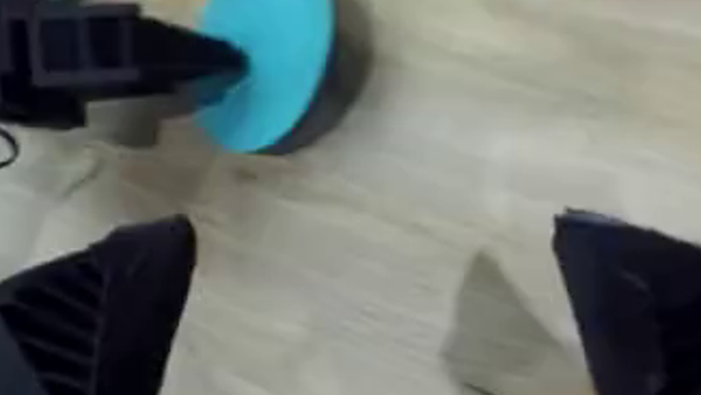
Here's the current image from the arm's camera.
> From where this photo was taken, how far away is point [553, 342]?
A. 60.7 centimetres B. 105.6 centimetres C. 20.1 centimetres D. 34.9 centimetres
D. 34.9 centimetres
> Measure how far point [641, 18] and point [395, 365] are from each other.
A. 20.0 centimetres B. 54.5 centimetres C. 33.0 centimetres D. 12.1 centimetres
A. 20.0 centimetres
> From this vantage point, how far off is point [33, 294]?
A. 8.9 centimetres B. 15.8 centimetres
B. 15.8 centimetres
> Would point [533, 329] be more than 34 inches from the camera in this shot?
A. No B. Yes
A. No
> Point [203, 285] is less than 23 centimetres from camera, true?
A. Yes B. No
B. No
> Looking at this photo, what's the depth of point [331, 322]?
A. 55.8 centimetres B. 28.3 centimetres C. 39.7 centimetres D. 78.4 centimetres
C. 39.7 centimetres
